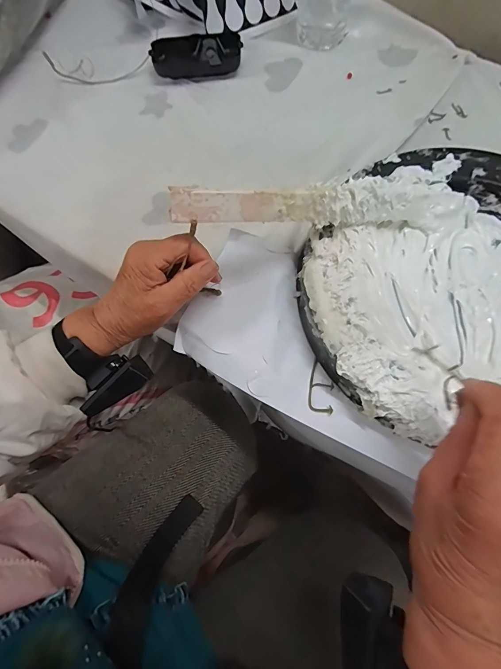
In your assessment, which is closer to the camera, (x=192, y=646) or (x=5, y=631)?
(x=5, y=631)

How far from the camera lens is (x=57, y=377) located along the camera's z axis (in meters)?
0.293

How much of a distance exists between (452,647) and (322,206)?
28.6 centimetres

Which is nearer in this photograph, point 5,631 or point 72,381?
point 5,631

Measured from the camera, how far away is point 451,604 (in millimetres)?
169

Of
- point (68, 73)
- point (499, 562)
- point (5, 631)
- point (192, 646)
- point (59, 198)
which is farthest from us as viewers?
point (68, 73)

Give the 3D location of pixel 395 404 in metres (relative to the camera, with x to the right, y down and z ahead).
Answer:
(0.111, 0.053, 0.265)

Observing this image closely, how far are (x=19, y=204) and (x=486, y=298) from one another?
49.1 centimetres

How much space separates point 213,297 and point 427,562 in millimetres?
261

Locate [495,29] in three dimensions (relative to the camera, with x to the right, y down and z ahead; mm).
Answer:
(322, -400, 459)

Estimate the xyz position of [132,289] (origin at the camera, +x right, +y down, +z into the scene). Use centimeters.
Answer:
(-9.7, -3.7, 28.7)

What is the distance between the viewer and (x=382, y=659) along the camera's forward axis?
0.206 m

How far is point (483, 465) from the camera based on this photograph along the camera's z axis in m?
0.160

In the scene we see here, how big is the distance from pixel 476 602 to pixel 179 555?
32.0 cm

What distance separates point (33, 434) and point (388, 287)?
12.86 inches

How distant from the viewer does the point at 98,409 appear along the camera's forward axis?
1.117 ft

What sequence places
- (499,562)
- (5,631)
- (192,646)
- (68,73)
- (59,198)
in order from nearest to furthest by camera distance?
(499,562) < (5,631) < (192,646) < (59,198) < (68,73)

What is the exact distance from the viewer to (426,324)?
29.7cm

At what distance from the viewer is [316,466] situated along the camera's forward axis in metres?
1.002

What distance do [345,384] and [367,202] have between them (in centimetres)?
15.6

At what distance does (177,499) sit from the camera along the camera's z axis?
1.337ft

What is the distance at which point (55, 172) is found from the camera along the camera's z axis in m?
0.405

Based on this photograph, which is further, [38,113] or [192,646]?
[38,113]
